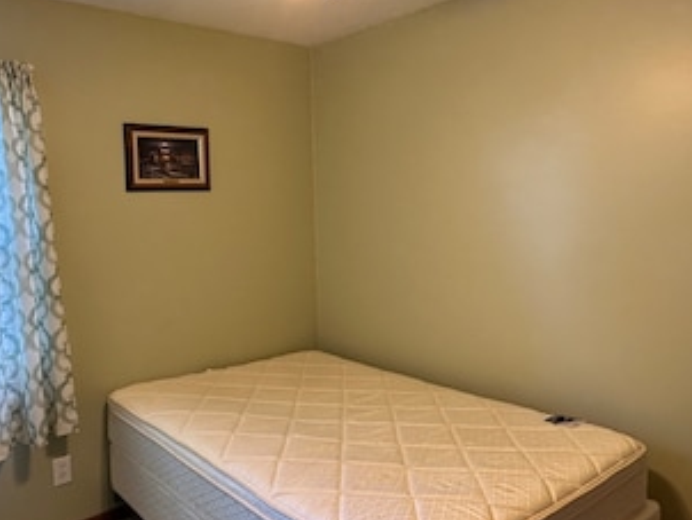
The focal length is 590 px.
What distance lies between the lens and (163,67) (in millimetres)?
2681

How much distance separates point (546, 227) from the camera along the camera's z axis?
8.08 feet

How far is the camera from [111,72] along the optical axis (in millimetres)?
2504

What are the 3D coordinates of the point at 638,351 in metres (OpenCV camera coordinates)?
(1.04, 0.33, 2.28)

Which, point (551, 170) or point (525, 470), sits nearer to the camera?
point (525, 470)

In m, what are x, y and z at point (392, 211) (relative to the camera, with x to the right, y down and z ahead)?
(0.22, -0.25, 3.01)

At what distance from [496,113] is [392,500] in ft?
5.43

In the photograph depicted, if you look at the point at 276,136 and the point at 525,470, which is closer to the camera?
the point at 525,470

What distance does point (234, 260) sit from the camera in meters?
3.03

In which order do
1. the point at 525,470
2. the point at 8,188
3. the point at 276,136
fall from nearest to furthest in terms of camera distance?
the point at 525,470 → the point at 8,188 → the point at 276,136

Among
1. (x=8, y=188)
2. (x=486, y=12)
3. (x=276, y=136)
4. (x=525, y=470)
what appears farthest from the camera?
(x=276, y=136)

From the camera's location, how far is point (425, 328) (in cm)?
294

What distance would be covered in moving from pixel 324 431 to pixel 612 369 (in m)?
1.12

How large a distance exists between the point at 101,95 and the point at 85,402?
1.36 meters

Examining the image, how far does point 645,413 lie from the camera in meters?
2.29

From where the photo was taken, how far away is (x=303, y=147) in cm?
332

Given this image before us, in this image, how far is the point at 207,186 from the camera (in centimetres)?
288

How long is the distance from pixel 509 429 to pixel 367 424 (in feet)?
1.62

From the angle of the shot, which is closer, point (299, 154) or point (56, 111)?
point (56, 111)

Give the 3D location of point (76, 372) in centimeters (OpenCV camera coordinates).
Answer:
(-119, 49, 247)

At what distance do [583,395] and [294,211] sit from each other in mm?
1705

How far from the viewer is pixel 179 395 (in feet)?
8.12

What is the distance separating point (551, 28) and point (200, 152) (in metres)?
1.64
